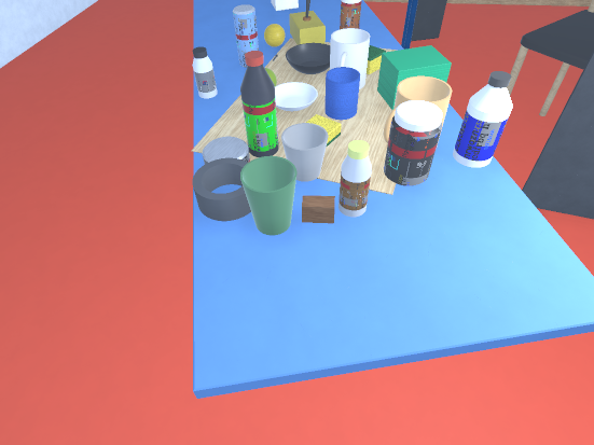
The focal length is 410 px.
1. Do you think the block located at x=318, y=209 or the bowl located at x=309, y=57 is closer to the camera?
The block
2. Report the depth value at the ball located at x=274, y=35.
105.9 cm
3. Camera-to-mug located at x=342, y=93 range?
80.6 cm
